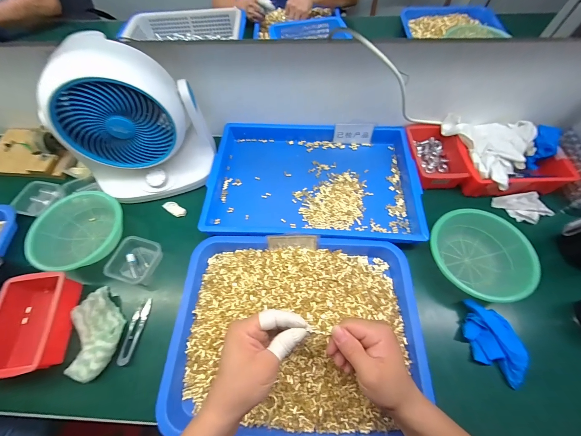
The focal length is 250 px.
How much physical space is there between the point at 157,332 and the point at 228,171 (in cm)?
35.0

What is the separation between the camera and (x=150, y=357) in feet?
1.401

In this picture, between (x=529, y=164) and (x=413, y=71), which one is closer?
(x=529, y=164)

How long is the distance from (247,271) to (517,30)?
1.008m

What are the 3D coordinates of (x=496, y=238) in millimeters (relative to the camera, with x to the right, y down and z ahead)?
(379, 38, 463)

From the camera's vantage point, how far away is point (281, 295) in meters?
0.417

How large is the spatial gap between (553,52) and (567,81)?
72 millimetres

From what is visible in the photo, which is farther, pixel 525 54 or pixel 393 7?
pixel 393 7

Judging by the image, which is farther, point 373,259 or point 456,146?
point 456,146

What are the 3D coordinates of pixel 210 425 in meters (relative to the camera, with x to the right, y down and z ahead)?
(-0.082, 0.212, 0.258)

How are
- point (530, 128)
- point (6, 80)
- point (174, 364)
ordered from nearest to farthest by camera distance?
1. point (174, 364)
2. point (530, 128)
3. point (6, 80)

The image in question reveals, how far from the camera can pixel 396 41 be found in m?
0.752

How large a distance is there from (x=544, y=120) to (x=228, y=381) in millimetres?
785

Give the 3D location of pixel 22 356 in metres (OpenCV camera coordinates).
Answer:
(-0.454, 0.234, 0.426)

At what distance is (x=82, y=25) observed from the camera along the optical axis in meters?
1.082

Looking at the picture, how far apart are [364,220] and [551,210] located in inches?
14.65

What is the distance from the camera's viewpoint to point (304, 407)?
352 millimetres

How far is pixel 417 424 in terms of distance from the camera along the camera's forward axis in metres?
0.271

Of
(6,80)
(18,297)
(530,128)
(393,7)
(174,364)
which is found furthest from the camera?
(393,7)

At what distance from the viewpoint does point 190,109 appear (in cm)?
46.5

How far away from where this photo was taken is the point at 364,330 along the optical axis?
306mm

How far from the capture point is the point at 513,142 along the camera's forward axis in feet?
1.725

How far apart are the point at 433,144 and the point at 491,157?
127 millimetres
